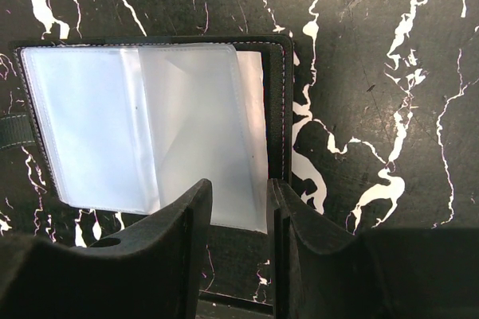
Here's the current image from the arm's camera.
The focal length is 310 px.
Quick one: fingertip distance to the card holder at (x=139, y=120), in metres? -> 0.065 metres.
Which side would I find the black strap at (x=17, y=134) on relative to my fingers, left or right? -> Left.
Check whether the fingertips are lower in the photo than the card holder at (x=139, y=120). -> Yes.
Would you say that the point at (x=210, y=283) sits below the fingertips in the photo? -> Yes.
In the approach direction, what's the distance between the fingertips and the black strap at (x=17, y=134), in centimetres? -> 4.9 centimetres.
